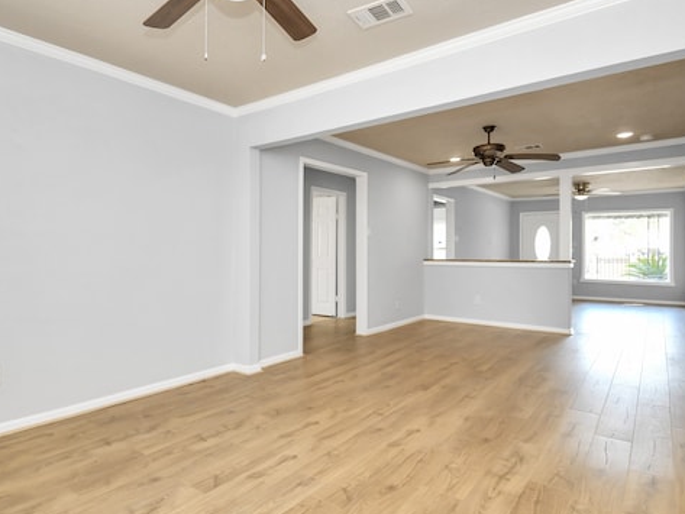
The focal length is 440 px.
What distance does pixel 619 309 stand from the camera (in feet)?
29.6

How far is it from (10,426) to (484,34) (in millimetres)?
3821

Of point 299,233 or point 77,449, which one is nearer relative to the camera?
point 77,449

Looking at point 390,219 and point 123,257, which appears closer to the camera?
point 123,257

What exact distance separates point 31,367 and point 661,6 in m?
4.11

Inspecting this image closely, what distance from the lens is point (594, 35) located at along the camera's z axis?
8.04 feet

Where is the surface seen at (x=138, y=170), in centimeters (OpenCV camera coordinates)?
(-159, -68, 332)

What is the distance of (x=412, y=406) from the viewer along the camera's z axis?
10.8ft

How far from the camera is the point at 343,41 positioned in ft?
9.35

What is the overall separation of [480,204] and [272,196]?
6543 mm

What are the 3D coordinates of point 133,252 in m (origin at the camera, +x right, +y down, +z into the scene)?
(-1.61, -0.04, 3.29)

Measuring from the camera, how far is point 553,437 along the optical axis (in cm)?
280

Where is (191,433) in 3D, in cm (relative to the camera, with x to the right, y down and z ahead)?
(-95, 111, 271)

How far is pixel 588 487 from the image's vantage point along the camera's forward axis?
2.23 metres

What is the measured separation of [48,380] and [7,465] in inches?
26.4

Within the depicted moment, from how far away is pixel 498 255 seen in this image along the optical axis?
10.8 metres

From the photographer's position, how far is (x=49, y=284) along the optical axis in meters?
2.81

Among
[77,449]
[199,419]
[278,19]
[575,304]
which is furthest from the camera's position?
[575,304]

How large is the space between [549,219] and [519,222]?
0.69 meters

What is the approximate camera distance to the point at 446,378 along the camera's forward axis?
13.1ft

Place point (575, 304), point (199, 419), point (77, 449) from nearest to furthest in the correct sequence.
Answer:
point (77, 449), point (199, 419), point (575, 304)

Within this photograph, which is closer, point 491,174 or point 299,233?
point 299,233

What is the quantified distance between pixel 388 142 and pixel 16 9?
4.01 m
